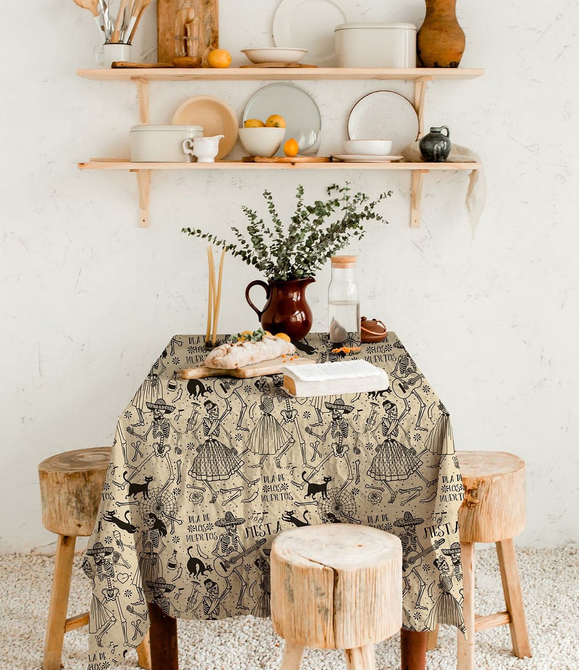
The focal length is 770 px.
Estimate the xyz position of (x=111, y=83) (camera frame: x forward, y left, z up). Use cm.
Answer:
(252, 59, 83)

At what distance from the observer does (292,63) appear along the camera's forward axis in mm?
2349

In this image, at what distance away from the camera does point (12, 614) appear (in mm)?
2388

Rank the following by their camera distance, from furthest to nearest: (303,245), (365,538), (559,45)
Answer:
(559,45) → (303,245) → (365,538)

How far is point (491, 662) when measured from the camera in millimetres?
2122

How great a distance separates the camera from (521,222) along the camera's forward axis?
8.58 ft

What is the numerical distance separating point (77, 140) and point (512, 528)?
1.82m

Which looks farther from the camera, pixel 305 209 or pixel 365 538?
pixel 305 209

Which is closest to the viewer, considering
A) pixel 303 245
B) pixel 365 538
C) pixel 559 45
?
pixel 365 538

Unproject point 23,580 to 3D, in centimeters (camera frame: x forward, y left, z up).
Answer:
(261, 91, -84)

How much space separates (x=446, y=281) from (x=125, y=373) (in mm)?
1171

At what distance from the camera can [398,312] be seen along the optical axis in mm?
2671

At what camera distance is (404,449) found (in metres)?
1.68

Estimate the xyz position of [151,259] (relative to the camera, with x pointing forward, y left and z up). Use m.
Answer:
(2.64, 0.48, 0.26)

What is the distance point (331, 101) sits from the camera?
2547 mm

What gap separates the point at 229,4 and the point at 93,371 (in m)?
1.32

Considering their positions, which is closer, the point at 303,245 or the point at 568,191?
the point at 303,245

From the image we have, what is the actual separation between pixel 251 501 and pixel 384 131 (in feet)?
4.65

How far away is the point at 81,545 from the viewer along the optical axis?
2807mm

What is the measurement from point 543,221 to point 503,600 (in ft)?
4.13

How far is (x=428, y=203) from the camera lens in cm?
261

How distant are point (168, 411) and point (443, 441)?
60cm
